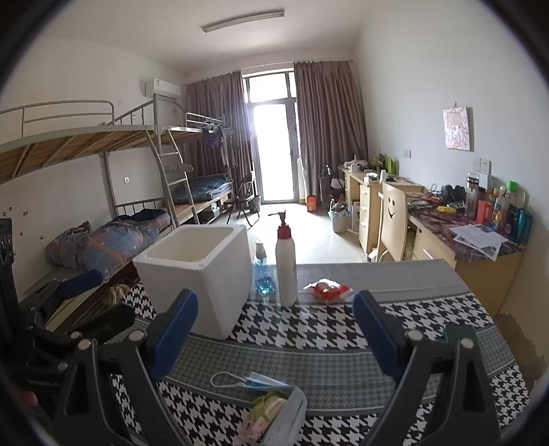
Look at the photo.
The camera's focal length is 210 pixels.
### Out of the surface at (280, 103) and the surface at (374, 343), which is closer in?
surface at (374, 343)

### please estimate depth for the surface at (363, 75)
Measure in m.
2.52

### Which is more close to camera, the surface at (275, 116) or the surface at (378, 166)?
surface at (378, 166)

